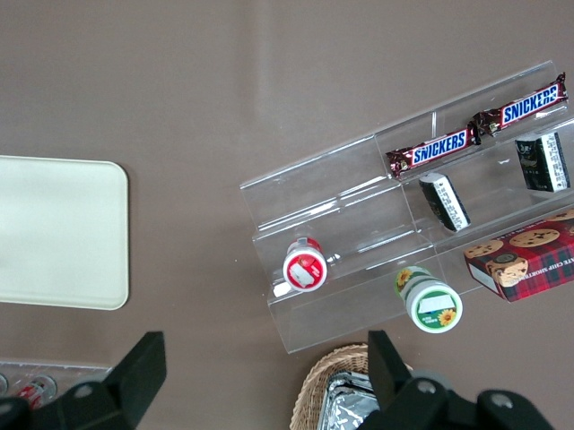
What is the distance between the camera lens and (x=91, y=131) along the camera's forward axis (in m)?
0.574

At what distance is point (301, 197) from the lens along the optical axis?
563mm

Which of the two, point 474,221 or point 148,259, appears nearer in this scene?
point 474,221

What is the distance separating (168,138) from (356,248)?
0.347 metres

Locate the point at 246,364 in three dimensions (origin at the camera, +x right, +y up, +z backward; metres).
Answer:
(-0.079, -0.260, -0.611)

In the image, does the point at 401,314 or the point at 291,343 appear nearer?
the point at 291,343

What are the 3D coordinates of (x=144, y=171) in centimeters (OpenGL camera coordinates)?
(-23.8, 6.6, -57.6)

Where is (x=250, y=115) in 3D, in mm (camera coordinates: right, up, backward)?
(-65, 151, -551)

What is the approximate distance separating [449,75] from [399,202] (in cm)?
19.9

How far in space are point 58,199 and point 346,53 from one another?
51.9 cm

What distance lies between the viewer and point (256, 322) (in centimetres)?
59.9

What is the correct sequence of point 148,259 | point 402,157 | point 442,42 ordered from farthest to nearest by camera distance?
point 148,259 → point 442,42 → point 402,157

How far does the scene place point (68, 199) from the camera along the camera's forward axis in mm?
593

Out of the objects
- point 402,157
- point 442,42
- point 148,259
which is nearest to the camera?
point 402,157

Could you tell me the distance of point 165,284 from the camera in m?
0.599

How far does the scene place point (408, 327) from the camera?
0.586 meters

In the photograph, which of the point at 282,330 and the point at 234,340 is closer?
the point at 282,330

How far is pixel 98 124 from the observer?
1.876ft

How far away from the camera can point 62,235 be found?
1.979 ft

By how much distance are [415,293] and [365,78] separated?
1.103 ft

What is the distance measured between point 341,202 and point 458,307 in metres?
0.256

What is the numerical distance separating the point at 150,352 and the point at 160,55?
1.750 ft

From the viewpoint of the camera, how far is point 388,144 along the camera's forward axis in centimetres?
54.3
